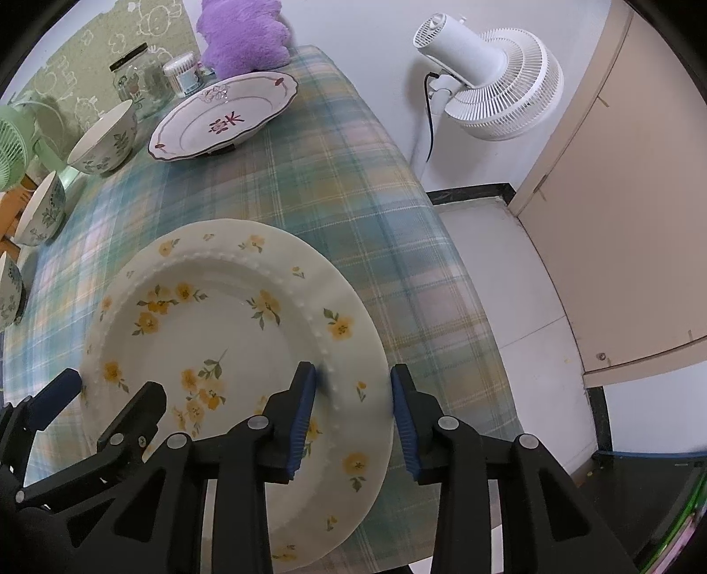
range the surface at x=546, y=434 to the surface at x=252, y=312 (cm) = 112
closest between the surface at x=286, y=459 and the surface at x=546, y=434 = surface at x=286, y=459
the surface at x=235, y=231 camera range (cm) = 14
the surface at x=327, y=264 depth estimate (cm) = 13
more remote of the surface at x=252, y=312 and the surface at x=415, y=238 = surface at x=415, y=238
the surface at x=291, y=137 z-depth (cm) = 23
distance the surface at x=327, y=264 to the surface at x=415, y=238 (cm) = 8
